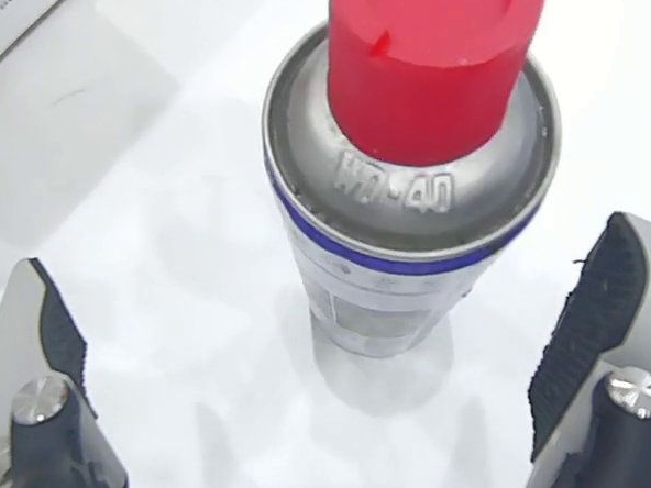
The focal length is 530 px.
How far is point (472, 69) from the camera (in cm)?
7.2
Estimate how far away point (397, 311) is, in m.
0.137
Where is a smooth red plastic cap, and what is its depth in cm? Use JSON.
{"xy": [434, 4], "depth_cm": 7.6}
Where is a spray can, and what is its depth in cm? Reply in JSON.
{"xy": [410, 125], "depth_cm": 8.4}
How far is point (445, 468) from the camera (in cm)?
22.7
